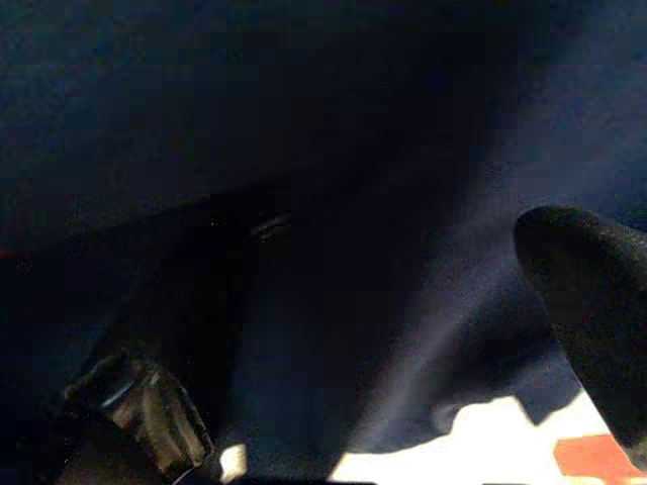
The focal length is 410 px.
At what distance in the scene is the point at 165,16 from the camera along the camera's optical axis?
62 millimetres

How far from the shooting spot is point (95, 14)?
0.192ft

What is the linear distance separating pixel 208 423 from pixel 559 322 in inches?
2.79

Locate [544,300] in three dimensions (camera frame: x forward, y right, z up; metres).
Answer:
(0.087, 0.047, -0.013)

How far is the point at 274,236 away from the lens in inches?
3.65

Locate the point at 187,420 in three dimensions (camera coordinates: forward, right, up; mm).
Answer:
(60, -21, -27)

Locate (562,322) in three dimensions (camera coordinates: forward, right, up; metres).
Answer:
(0.083, 0.048, -0.017)

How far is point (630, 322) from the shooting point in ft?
0.22

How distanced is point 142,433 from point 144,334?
0.01 m

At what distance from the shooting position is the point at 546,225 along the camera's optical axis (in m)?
0.09

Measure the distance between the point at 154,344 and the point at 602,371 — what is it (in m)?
0.08

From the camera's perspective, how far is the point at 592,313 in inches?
2.93

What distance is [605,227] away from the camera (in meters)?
0.07

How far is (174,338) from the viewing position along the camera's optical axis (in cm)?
6.0

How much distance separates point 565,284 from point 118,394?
0.263 ft

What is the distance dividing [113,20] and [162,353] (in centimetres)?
4.9

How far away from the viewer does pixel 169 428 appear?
58 mm
